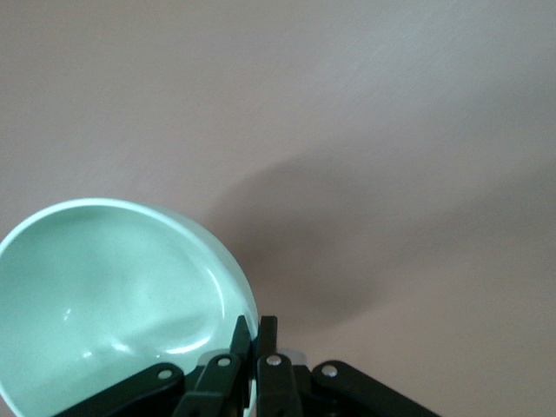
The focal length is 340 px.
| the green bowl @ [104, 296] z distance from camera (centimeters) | 20 |
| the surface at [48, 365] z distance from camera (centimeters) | 18 |
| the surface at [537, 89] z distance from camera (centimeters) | 24 |
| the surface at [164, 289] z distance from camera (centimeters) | 20 |
